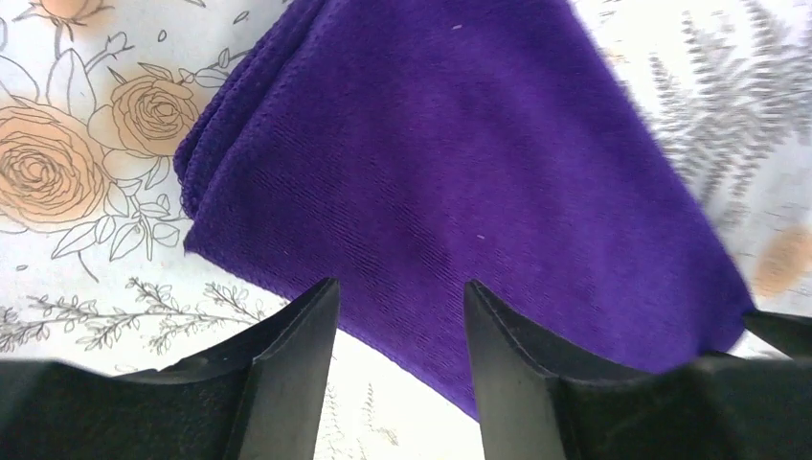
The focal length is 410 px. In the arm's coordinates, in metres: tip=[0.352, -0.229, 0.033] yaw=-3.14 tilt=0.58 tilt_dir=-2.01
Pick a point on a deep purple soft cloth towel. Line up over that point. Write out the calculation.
Deep purple soft cloth towel: at (418, 153)
Spot straight below the gripper: (386, 262)
Gap right in the image ≈ 0.014 m
Gap up in the image ≈ 0.044 m
Image right, in the arm's axes = (cos(yaw), sin(yaw)) = (cos(-3.14), sin(-3.14)) = (-1.000, -0.002)
Image up, in the arm's axes = (-sin(yaw), cos(yaw)) = (0.002, -1.000)
Move = gap right × image right + gap up × image up = 0.014 × (-1.000, -0.002) + 0.044 × (0.002, -1.000) = (-0.014, -0.044) m
Target = tip + move = (0.352, -0.229) + (-0.014, -0.044) = (0.338, -0.273) m
Distance to move = √((-0.014)² + (-0.044)²) = 0.046 m
Lined up to begin with (within 0.02 m)? 0.046 ≥ 0.02, so no
